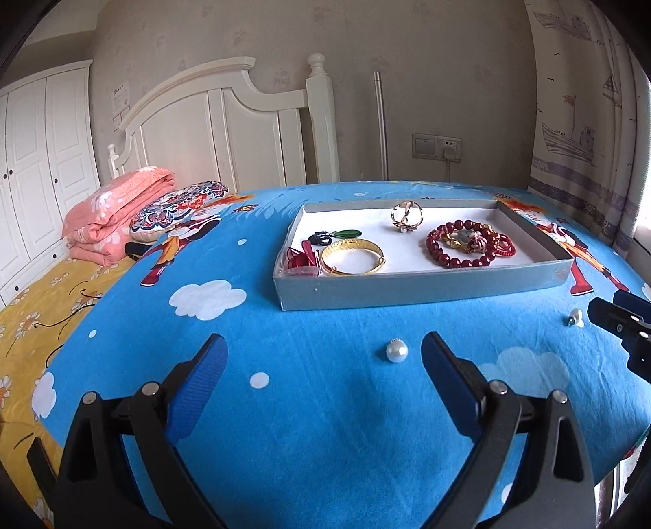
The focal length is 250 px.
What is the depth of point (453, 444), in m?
0.094
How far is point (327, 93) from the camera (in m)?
0.686
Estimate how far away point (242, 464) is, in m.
0.096
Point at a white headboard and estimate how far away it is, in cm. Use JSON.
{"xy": [204, 123], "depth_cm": 87.0}
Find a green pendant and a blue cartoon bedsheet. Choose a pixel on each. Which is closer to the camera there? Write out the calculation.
Green pendant: pixel (346, 234), depth ≈ 29.2 cm
Blue cartoon bedsheet: pixel (313, 430), depth ≈ 11.4 cm
Comparison: 11.4 < 29.2
Answer: blue cartoon bedsheet
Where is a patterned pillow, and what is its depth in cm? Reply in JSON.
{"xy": [170, 210], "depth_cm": 62.8}
